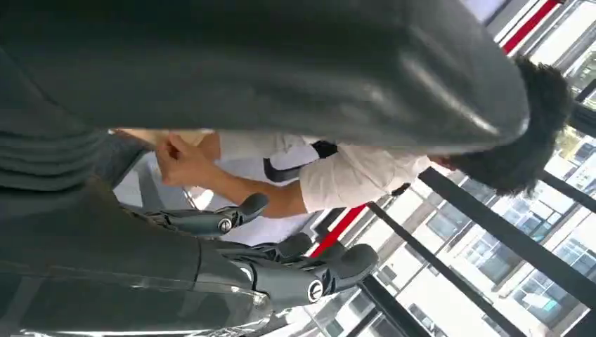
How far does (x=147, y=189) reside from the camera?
4.543 feet

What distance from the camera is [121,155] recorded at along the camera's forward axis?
1329mm
